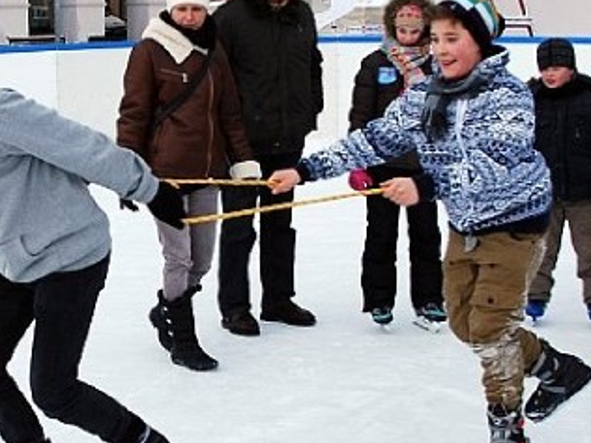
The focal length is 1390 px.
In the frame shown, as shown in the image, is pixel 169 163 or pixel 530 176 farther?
pixel 169 163

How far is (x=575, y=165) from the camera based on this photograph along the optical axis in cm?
665

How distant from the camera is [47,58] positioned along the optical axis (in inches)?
526

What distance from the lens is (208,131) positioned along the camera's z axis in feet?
19.7

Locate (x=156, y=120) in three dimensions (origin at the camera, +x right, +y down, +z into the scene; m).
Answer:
(-0.60, -0.43, 5.96)

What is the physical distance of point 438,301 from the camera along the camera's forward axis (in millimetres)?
6814

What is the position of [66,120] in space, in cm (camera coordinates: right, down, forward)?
(-63, -28, 382)

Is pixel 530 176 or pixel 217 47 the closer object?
pixel 530 176

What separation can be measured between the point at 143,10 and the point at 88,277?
31429 mm

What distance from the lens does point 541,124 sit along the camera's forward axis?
21.9ft

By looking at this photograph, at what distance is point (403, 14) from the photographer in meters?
5.64

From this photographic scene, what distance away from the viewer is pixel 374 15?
58.8 feet

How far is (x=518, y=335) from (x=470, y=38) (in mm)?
973

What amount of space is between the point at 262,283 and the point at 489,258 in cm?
262

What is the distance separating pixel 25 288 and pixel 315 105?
301cm

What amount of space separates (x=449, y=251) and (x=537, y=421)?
0.87 metres

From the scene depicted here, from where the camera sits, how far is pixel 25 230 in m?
3.80

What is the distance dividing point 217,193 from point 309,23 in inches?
39.3

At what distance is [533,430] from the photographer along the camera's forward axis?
5171 millimetres

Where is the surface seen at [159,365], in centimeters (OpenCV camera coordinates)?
(-59, 62, 609)
